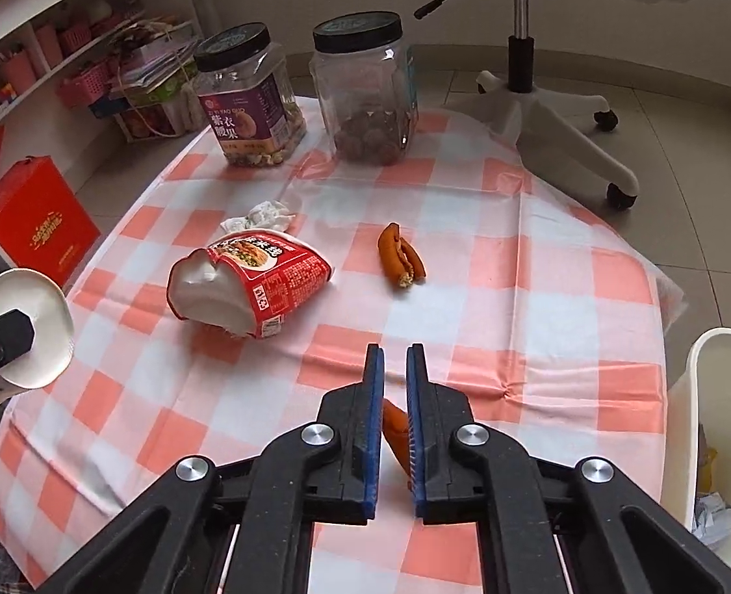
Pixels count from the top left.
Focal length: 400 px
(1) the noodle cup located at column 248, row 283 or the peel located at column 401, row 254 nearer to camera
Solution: noodle cup
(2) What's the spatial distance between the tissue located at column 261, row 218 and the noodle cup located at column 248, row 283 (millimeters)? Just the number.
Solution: 112
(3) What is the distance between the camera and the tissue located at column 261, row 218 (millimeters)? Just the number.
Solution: 373
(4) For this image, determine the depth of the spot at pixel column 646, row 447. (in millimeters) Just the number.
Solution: 214
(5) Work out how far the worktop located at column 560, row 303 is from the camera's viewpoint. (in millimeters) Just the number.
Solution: 294
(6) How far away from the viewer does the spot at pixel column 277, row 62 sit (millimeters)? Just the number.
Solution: 409
